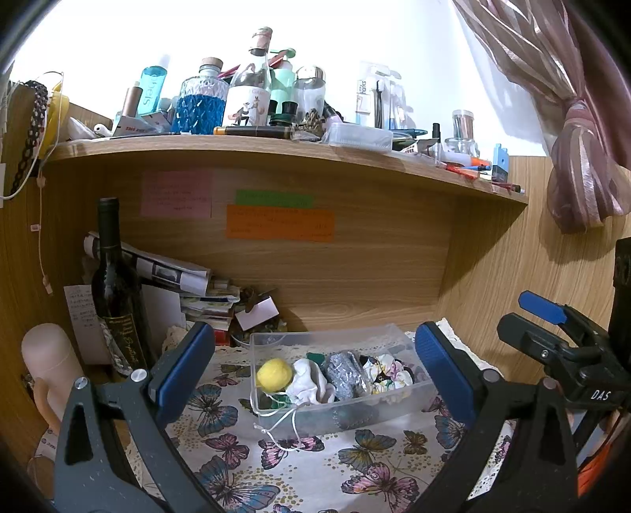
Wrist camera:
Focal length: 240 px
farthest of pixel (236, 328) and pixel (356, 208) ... pixel (356, 208)
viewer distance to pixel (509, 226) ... 37.6 cm
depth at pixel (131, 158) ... 22.4 cm
